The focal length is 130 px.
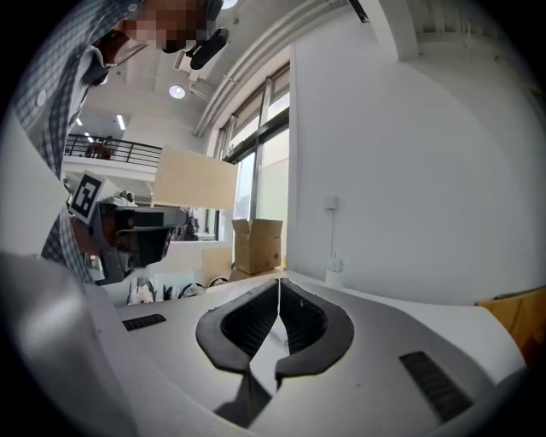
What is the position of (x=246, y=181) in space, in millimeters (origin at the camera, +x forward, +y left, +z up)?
(2288, 566, 646)

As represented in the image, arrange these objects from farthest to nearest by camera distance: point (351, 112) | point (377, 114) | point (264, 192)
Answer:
point (264, 192) > point (351, 112) > point (377, 114)

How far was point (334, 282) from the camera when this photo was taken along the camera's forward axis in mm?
511

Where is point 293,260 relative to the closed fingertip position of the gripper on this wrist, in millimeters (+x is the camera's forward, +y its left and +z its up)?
(873, -140, -296)

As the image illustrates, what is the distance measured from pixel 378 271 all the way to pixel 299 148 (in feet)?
3.52

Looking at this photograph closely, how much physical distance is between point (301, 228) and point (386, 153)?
0.76m

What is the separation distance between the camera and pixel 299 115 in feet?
3.51

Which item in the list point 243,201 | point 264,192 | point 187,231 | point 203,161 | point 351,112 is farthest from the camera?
point 187,231

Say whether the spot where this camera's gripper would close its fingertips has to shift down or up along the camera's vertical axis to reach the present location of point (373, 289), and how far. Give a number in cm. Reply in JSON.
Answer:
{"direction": "down", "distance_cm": 35.9}

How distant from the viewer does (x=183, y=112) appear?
11.750ft

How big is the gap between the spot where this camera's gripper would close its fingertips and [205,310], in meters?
0.49

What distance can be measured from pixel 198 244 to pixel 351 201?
1589 mm

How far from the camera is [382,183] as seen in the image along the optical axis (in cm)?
59.6

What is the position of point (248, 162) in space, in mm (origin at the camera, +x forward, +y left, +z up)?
(2305, 535, 1021)

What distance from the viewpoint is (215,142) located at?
151.85 inches

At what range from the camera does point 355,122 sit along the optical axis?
700mm

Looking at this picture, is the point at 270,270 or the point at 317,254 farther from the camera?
the point at 270,270

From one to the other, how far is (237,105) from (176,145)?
2.73 m

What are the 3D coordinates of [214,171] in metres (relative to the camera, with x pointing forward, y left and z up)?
(1.527, 0.809, 0.589)

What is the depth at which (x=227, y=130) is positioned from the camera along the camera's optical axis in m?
3.49

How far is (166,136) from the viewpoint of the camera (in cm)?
338.8

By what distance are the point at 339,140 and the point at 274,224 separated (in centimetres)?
83.1

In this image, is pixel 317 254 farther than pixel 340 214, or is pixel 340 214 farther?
pixel 317 254

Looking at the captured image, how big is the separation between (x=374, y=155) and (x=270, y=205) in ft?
4.36

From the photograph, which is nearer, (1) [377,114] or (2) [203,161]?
(1) [377,114]

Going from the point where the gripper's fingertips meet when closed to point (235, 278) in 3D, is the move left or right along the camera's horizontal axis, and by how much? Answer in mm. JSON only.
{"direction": "left", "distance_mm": 344}

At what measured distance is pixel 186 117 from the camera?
12.160 feet
